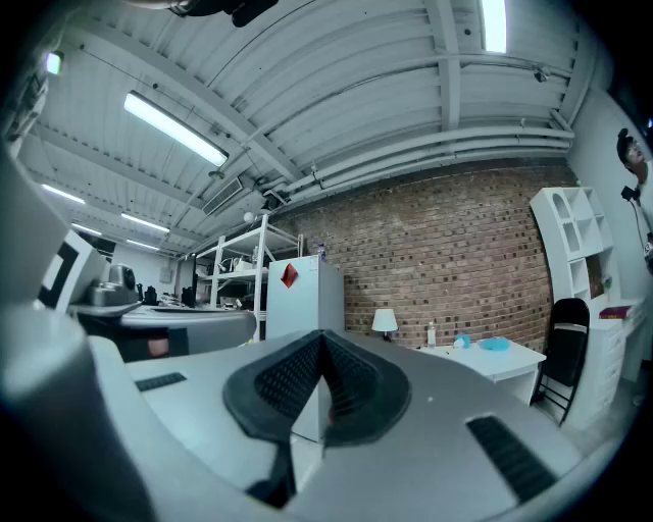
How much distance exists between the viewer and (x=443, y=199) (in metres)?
1.25

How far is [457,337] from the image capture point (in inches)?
36.68

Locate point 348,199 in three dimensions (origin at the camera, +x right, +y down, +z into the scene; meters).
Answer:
(0.291, -0.705, 1.806)

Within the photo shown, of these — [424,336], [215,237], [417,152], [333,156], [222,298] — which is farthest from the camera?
[215,237]

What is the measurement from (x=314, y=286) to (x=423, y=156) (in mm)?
1585

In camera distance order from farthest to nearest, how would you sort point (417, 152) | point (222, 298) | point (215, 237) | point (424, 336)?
point (215, 237)
point (222, 298)
point (417, 152)
point (424, 336)

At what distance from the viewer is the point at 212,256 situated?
7.490 ft

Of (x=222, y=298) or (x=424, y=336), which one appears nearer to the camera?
(x=424, y=336)

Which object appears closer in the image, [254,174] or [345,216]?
[345,216]

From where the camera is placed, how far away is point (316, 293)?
3.386 feet

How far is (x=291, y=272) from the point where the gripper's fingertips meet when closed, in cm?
107.2

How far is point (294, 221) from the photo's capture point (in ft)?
7.16

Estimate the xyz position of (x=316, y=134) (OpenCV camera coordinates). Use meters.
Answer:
(-0.086, -1.360, 1.438)

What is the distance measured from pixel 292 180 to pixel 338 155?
66.9cm

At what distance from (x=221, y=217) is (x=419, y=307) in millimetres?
3533

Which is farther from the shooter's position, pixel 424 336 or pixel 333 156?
pixel 333 156

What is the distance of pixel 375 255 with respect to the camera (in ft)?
4.88

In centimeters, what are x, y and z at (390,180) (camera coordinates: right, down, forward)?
(75.0, -86.9, 158.1)

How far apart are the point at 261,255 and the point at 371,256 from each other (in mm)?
1054

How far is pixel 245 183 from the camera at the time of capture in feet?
6.08

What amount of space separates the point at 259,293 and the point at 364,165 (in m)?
1.65

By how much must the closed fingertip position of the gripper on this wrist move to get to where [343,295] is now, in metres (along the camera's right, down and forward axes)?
(0.191, 0.324, 1.375)

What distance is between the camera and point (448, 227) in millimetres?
1185

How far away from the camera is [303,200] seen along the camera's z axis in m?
2.19

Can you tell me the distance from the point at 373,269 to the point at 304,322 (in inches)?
32.83

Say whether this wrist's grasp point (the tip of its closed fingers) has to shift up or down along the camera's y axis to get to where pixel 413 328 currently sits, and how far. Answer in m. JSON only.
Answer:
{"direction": "down", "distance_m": 0.573}

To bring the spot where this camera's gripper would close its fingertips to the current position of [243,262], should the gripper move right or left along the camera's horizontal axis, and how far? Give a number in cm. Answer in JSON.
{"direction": "left", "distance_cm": 81.8}
